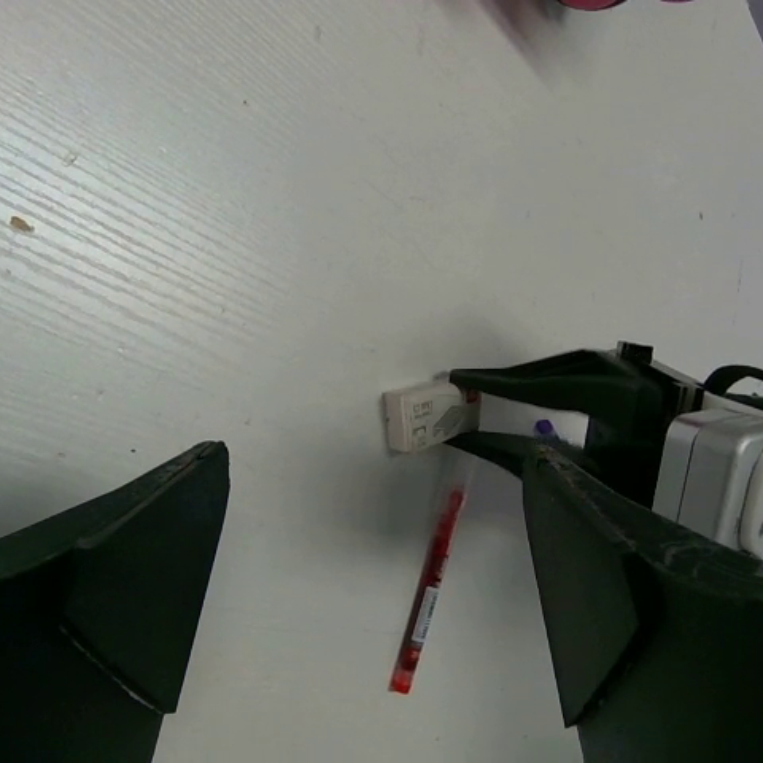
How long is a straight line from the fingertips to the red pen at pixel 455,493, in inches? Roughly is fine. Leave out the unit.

8

